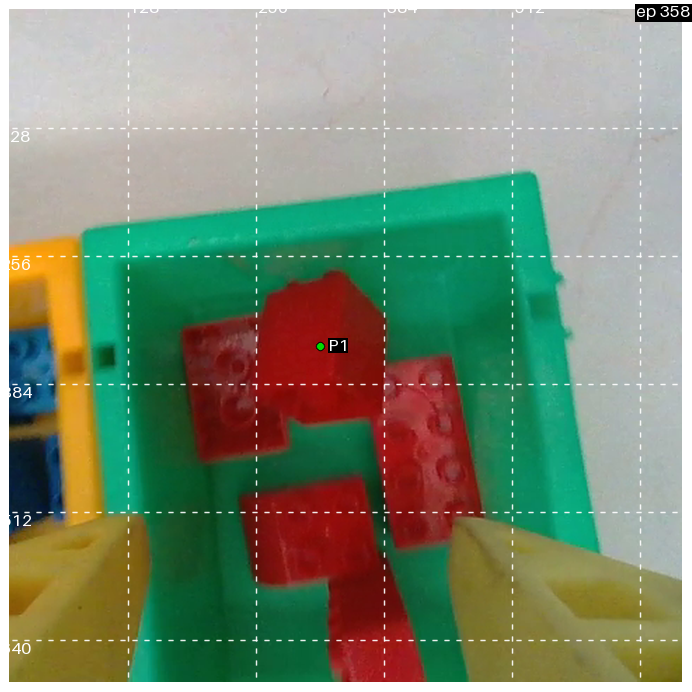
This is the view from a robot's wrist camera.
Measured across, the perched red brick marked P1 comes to 0.043 m.
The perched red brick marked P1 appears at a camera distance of 0.165 m.
